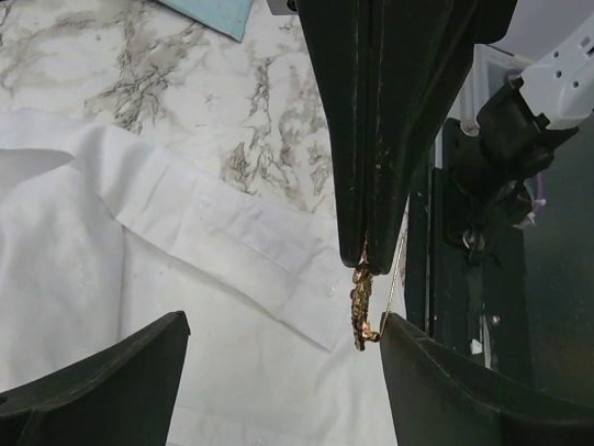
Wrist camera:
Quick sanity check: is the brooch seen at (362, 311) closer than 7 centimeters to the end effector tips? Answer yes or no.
yes

